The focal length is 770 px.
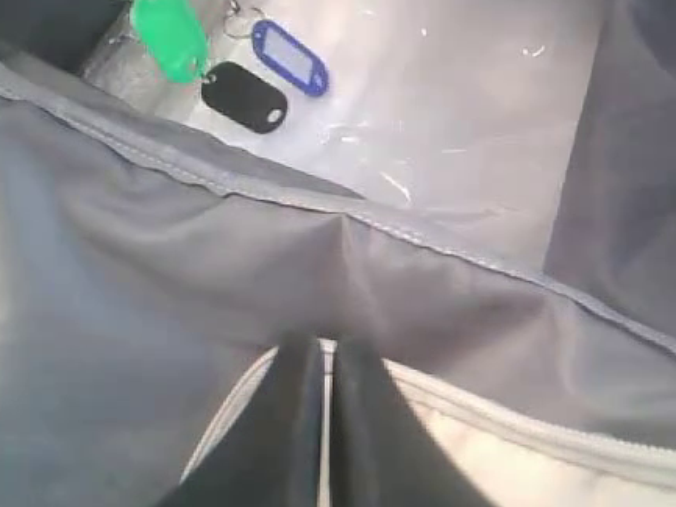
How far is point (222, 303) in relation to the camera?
264 millimetres

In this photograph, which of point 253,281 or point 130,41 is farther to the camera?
point 130,41

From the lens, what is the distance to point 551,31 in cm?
33.8

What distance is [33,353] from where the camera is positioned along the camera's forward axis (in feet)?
0.928

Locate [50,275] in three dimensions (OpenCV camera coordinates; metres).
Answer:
(-0.103, 0.008, 0.278)

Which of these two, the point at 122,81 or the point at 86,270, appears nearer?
the point at 86,270

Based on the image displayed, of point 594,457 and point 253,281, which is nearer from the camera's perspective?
point 594,457

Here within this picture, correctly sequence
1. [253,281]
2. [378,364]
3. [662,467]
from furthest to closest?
[253,281] > [662,467] > [378,364]

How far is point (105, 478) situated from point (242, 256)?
0.319 feet

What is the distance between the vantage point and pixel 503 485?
0.612 ft

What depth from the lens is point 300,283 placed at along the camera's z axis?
25.2 centimetres

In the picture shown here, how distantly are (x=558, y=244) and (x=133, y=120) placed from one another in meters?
0.162

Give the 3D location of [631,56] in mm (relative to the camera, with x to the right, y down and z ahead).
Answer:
(110, -74, 286)

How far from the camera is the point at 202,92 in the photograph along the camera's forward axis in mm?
364

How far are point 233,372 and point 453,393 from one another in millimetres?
94

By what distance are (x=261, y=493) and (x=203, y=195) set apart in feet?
0.656

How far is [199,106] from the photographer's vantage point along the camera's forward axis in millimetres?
363

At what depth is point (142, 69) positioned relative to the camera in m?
0.383

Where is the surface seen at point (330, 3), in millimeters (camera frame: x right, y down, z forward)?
(-4, -122, 367)

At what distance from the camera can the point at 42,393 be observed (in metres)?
0.285

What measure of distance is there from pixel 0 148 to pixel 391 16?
0.184 meters

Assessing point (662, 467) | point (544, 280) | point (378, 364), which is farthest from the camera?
point (544, 280)
